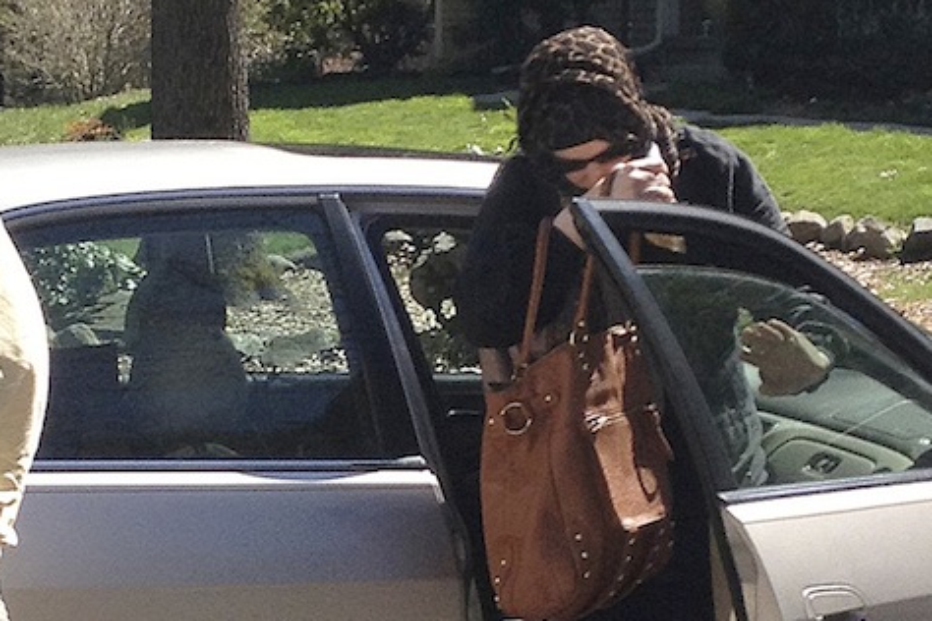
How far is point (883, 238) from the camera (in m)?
13.59
